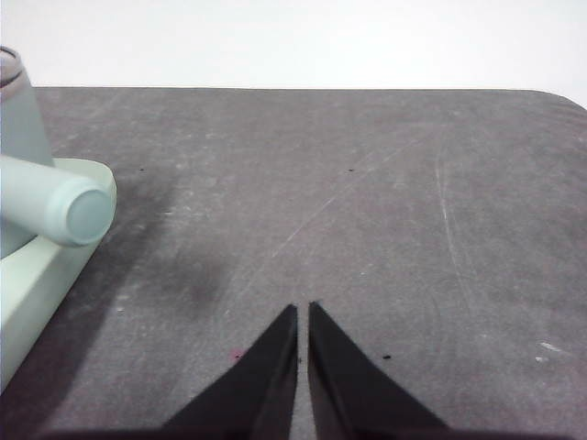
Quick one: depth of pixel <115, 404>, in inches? Approx. 8.7 in.
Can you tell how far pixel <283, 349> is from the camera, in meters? Approx. 0.092 m.
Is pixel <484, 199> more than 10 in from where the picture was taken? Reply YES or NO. YES.
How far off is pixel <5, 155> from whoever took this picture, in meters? Approx. 0.206 m.
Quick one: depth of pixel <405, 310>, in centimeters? Approx. 28.0 cm.
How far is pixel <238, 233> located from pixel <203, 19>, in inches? Approx. 16.7 in.
